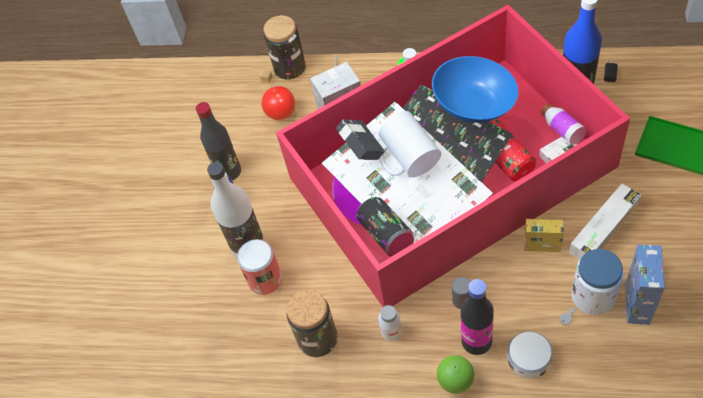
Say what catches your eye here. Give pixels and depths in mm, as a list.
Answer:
- jar [284, 47]: 2033 mm

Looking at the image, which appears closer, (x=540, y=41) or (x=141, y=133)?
(x=540, y=41)

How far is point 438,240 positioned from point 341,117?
39.0 cm

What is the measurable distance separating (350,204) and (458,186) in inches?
9.74

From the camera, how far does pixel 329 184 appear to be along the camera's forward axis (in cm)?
194.8

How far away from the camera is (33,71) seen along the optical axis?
224.9 centimetres

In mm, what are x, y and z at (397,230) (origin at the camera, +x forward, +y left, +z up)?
(1675, -88, -60)

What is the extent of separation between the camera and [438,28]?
10.289 feet

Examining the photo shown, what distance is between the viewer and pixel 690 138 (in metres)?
1.90

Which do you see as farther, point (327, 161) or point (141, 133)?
point (141, 133)

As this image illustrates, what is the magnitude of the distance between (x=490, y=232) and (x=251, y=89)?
71.7cm

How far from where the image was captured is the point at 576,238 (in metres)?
1.76

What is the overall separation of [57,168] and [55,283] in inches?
12.26

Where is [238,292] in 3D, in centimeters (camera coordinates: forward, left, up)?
(183.0, 23.7, -19.5)

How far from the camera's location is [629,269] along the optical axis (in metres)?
1.69

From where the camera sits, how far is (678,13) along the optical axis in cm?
304.4

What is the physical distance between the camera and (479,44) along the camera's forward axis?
198.3 cm
